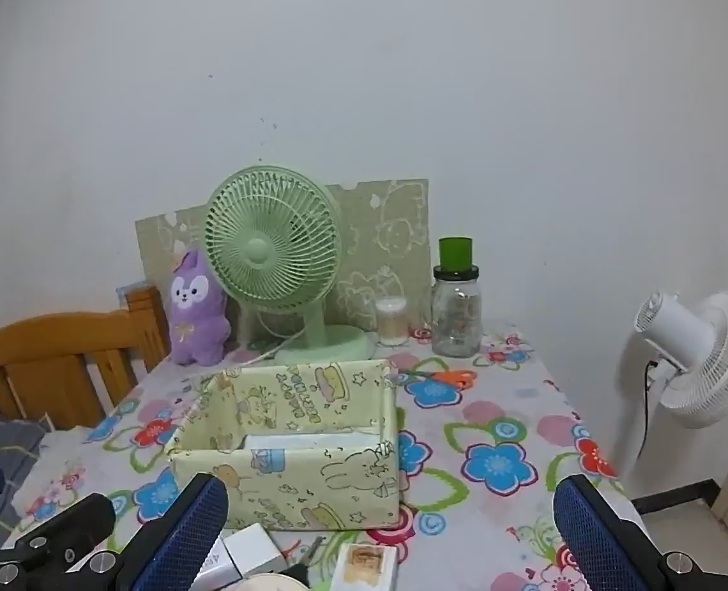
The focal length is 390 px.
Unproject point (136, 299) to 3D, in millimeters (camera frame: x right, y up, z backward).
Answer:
(-478, 10, -733)

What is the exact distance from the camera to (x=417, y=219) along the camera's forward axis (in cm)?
70.4

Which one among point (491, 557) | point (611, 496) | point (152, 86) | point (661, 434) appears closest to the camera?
point (491, 557)

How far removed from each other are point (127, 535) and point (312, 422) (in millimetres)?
255

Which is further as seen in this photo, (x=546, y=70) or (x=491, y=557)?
(x=546, y=70)

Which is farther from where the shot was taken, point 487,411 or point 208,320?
point 208,320

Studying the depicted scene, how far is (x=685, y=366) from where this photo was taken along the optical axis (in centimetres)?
55.2

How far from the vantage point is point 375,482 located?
0.278 m

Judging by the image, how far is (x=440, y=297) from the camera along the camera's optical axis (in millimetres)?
605

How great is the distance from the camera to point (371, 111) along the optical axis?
64.9cm

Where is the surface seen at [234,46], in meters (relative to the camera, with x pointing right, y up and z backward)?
(-0.247, 0.484, -0.613)

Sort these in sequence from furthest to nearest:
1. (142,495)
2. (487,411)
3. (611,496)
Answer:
(487,411), (142,495), (611,496)

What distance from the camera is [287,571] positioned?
266 millimetres

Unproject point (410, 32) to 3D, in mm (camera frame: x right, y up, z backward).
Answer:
(73, 483, -595)

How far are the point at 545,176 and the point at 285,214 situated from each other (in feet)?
1.570

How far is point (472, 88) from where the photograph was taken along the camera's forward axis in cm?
62.1

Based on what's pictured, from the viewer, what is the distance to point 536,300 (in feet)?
2.394

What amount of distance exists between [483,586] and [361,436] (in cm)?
22.4

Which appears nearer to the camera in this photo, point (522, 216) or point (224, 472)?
point (224, 472)

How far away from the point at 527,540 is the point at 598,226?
0.630 metres

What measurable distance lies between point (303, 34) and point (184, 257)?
47.6 cm

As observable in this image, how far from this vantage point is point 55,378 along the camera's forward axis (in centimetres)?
82.0

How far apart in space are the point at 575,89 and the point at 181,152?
757 millimetres
